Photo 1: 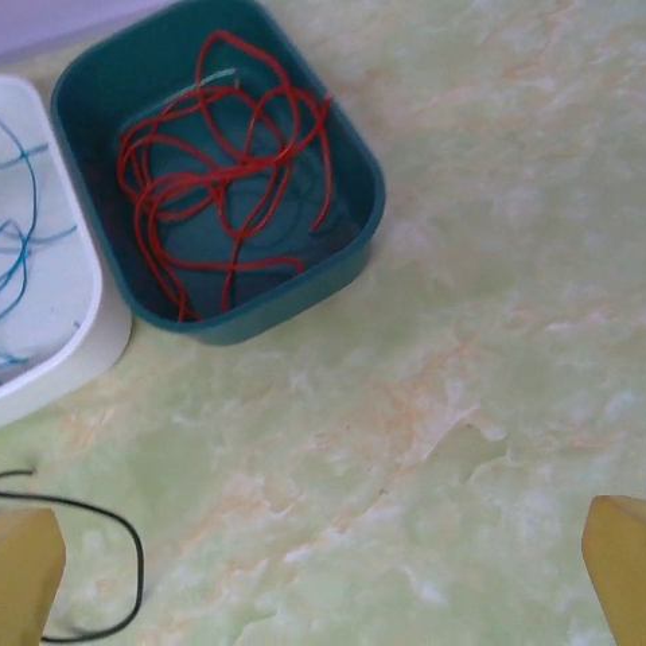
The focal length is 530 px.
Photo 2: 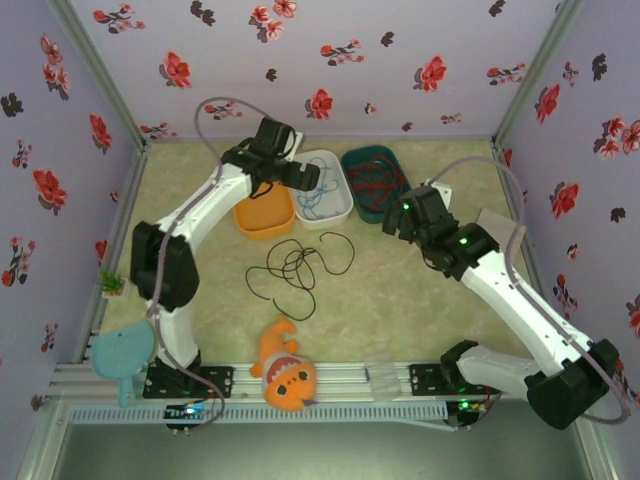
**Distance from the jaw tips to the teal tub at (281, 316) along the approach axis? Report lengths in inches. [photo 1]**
8.8

